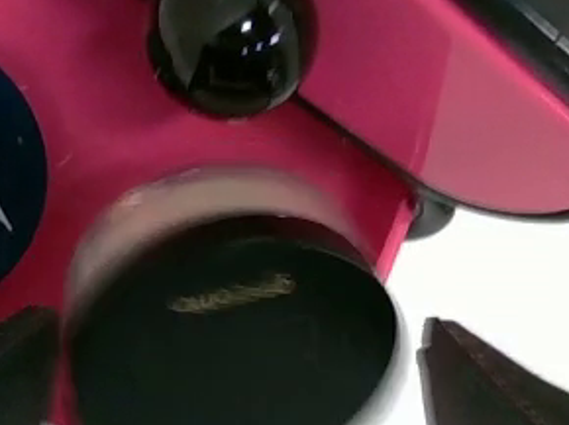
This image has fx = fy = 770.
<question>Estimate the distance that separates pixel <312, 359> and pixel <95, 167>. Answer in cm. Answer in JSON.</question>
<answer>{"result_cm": 8.6}</answer>
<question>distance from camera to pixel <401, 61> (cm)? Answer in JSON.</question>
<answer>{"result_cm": 15.2}</answer>
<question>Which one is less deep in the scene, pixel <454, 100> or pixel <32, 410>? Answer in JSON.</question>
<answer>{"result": "pixel <32, 410>"}</answer>
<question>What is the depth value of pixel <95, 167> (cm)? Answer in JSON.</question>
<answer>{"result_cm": 20.1}</answer>
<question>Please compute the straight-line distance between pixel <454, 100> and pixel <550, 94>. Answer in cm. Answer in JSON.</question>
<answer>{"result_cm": 1.9}</answer>
